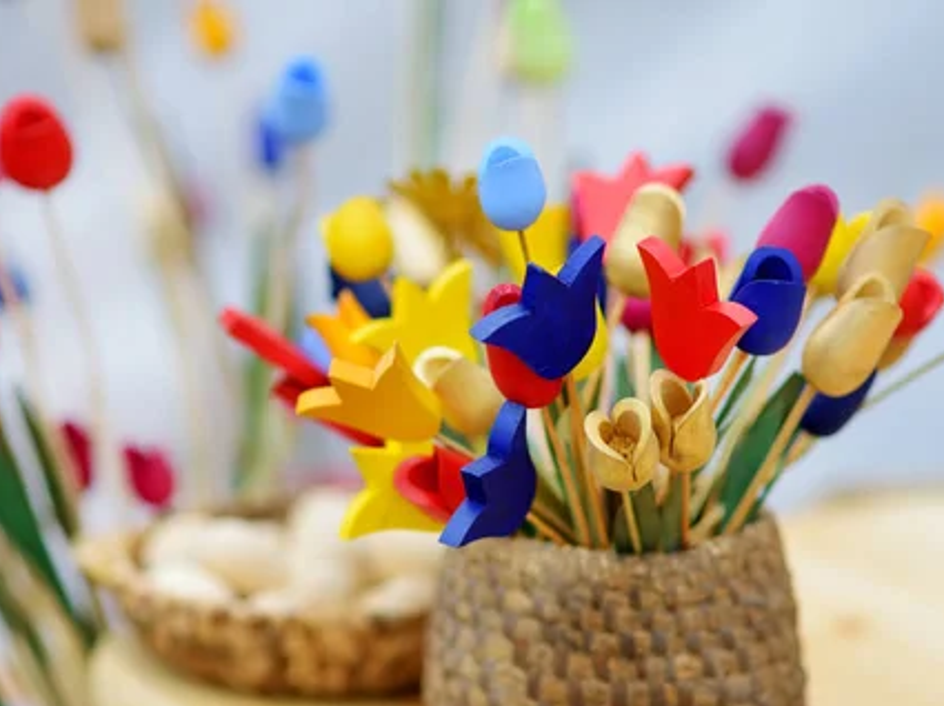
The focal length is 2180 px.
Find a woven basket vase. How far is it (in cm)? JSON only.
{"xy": [603, 656], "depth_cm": 85.0}
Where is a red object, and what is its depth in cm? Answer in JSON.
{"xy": [691, 314], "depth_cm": 76.3}
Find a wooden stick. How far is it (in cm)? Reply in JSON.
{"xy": [89, 356], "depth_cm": 110.7}
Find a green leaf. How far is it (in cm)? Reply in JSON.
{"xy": [3, 493], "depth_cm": 105.2}
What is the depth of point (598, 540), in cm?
86.0
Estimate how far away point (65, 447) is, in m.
1.133
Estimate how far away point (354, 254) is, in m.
0.908
